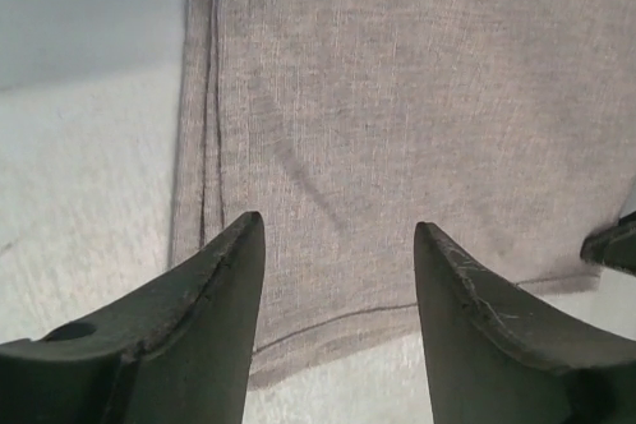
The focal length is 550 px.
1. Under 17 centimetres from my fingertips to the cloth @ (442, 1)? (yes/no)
yes
